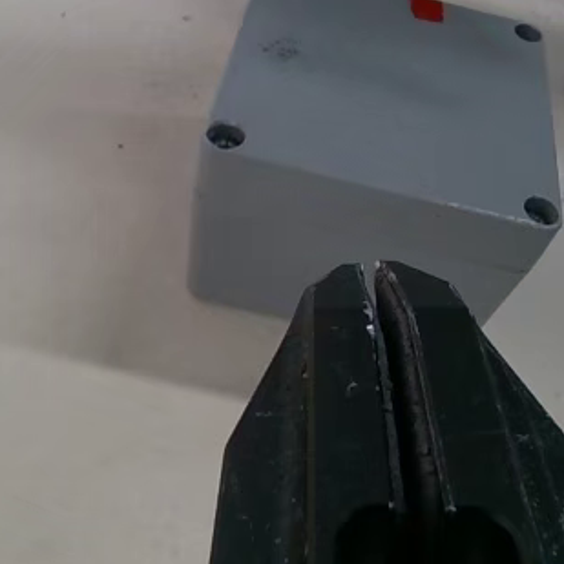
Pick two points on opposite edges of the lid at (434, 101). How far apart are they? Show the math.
True size ≈ 7.5 cm
Opposite edges: (235, 52), (552, 131)
Apparent size = √((552 - 235)² + (131 - 52)²) = 327 px
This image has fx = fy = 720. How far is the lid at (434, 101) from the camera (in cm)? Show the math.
Distance = focal length × true size / apparent size = 720 × 7.5 / 327 = 16.5 cm
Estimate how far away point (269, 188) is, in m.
0.150
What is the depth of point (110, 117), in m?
0.220
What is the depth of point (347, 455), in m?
0.062
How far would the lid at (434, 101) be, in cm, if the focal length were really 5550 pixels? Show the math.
Distance = focal length × true size / apparent size = 5550 × 7.5 / 327 = 127.3 cm
